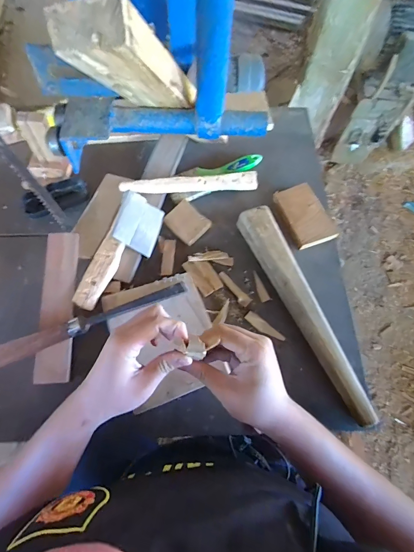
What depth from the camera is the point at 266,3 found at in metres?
1.79

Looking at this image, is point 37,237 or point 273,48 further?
point 273,48

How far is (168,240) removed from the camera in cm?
54.7

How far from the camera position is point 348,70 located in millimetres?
1001

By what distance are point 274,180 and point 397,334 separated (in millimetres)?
991

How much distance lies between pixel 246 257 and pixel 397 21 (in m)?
1.05

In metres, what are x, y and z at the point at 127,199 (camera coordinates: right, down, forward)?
(-0.134, -0.129, 0.529)

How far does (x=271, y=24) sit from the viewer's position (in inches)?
69.71

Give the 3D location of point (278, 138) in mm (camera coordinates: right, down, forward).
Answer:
(148, -283, 654)

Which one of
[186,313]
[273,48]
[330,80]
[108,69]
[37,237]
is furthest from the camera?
[273,48]

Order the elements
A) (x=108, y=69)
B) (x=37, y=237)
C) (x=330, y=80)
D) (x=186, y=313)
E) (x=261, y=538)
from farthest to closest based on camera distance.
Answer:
(x=330, y=80), (x=37, y=237), (x=186, y=313), (x=108, y=69), (x=261, y=538)

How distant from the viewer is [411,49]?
100.9 centimetres

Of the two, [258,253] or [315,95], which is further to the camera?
[315,95]

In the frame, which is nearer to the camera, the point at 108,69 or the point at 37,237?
the point at 108,69

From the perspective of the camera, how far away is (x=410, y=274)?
1.36 m

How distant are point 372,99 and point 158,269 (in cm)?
112.8

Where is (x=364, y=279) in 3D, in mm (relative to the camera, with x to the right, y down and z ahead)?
(686, 16, 1382)

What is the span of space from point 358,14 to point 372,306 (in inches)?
38.67

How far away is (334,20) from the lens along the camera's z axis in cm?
91.1

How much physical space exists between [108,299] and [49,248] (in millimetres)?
129

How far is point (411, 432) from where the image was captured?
1.11m

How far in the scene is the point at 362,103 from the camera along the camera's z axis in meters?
1.19

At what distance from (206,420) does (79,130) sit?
39.4 cm
